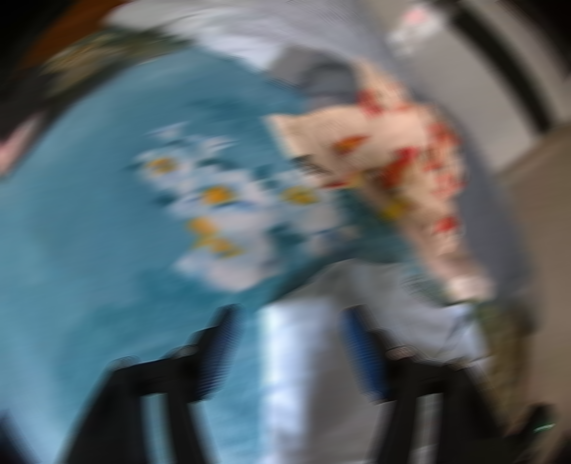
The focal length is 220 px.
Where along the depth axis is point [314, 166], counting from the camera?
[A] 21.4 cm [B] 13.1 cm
A
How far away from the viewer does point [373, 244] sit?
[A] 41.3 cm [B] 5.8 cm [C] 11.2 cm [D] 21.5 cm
D
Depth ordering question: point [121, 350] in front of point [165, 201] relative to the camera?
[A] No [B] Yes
B
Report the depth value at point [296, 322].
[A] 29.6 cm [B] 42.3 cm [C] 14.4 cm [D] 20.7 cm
C
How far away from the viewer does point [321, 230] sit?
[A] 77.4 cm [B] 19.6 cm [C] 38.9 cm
B
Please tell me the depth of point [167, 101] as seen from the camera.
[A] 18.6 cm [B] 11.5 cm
A
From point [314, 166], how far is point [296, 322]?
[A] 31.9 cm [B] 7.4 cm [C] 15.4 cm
C
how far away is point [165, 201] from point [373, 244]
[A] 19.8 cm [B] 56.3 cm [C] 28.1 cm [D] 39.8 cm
A
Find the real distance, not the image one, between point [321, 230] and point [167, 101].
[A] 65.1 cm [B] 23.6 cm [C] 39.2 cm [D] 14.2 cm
B
